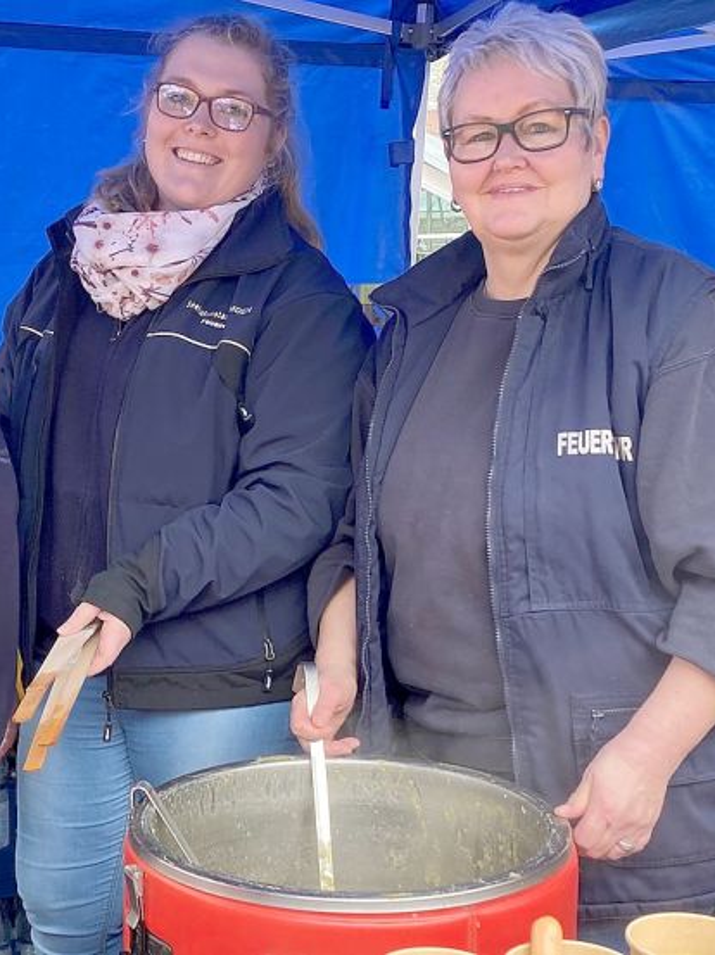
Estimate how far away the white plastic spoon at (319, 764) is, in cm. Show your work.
Opposite edges: (308, 662), (329, 892)
Physical size across the view ≈ 25.4 cm
Size in pixels = √((329 - 308)² + (892 - 662)²) = 231 px
Focal length ≈ 1270 px
Distance from the camera = focal length · physical size / size in pixels = 1270 · 25.4 / 231 = 139.6 cm
